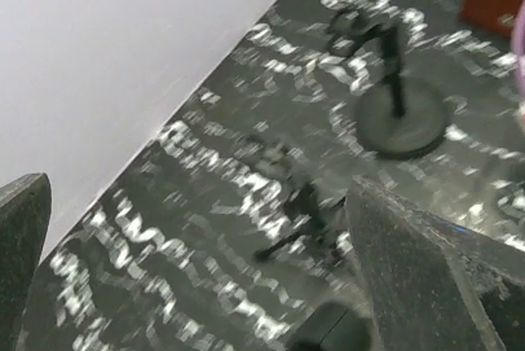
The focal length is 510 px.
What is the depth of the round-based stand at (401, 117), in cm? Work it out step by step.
Actual size ~ 11.0 cm
Edges: (356, 117), (449, 117)
Apparent size = 449 - 356 = 93 px
Depth = focal length * actual size / apparent size = 510 * 11.0 / 93 = 60.3 cm
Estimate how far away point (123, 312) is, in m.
0.65
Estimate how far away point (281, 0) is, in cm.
82.3
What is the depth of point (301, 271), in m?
0.60
